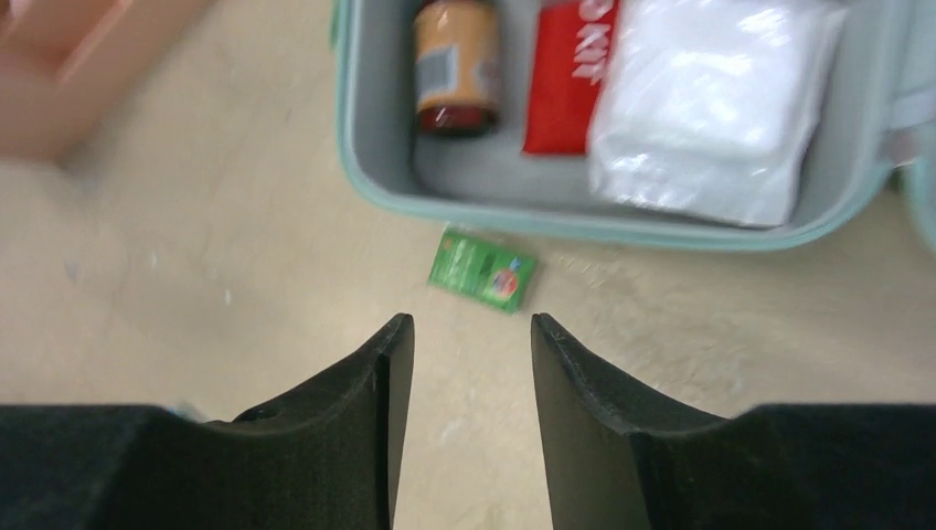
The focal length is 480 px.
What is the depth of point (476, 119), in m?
0.245
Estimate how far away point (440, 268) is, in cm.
28.5
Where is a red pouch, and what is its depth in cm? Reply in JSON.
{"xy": [576, 22], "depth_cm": 24.4}
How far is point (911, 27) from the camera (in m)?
0.168
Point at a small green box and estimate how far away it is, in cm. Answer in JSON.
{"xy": [482, 271], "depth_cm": 27.8}
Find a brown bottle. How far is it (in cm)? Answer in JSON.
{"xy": [456, 22], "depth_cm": 23.8}
